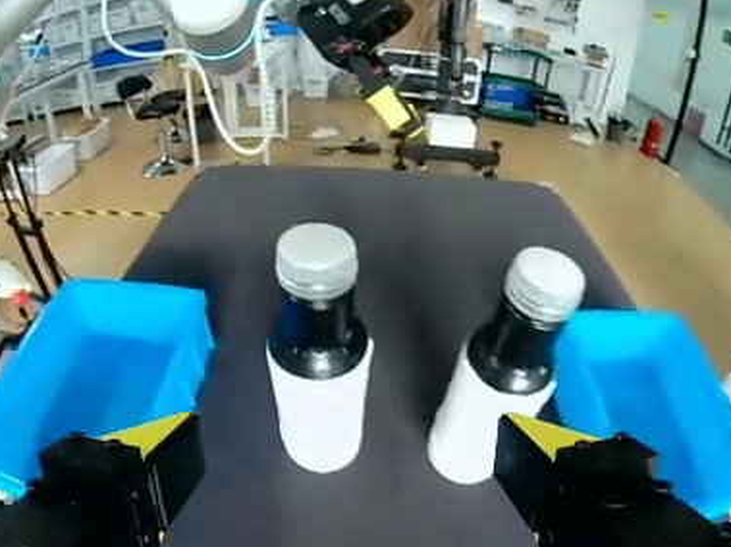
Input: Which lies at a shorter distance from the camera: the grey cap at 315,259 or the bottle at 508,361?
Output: the grey cap
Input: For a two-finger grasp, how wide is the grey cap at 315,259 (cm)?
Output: 3.8 centimeters
